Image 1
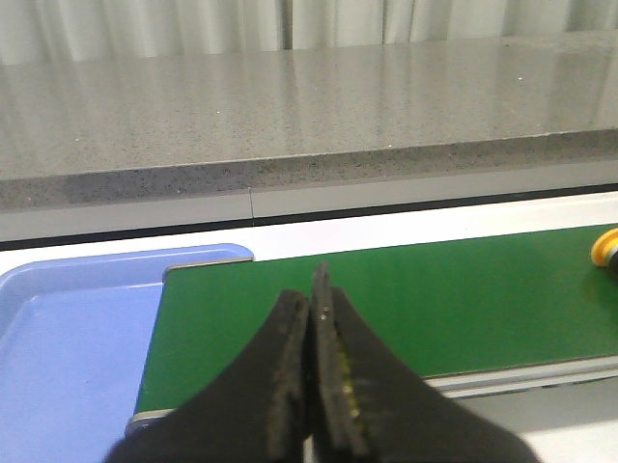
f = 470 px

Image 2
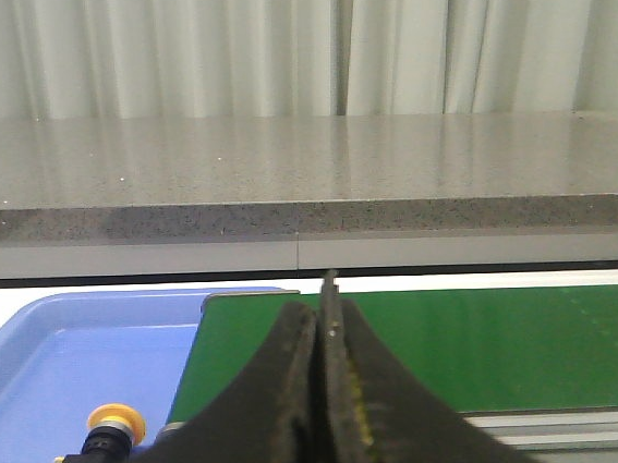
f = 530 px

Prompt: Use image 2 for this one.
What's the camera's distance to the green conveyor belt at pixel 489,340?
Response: 37.0 cm

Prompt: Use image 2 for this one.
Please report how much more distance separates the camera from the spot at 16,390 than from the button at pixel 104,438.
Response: 9.1 cm

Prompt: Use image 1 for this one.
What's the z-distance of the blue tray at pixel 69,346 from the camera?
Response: 43.0 cm

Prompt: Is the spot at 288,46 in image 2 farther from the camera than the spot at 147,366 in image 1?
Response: yes

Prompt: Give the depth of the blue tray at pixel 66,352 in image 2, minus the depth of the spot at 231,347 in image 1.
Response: 15.2 cm

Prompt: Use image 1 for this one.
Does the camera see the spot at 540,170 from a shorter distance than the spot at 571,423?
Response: no

